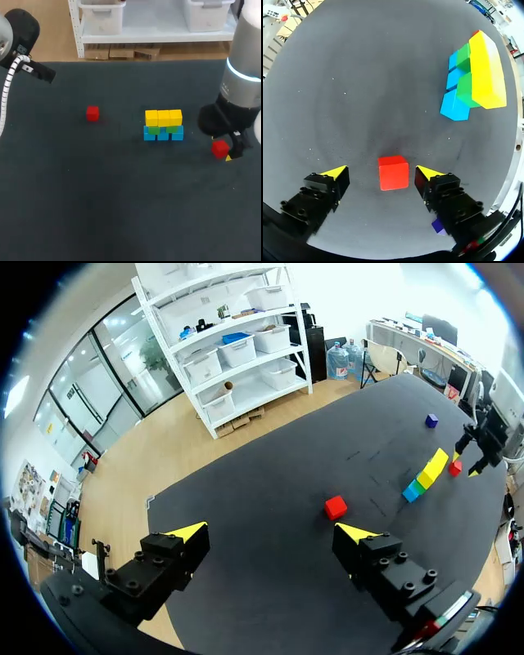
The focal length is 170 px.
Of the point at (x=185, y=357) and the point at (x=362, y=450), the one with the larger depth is the point at (x=185, y=357).
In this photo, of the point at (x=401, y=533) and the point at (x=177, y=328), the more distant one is the point at (x=177, y=328).
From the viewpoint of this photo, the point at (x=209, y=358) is one thousand sixty-four millimetres away.
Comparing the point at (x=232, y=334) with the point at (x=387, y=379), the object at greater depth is the point at (x=232, y=334).
